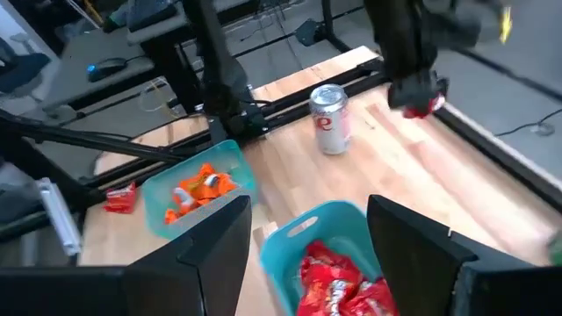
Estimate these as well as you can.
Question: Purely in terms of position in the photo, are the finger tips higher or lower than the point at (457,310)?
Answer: higher

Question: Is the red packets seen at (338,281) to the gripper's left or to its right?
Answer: right

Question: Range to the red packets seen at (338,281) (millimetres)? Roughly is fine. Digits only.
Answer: 345

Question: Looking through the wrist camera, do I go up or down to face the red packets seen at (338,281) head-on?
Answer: down

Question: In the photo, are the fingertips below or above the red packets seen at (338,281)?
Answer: above

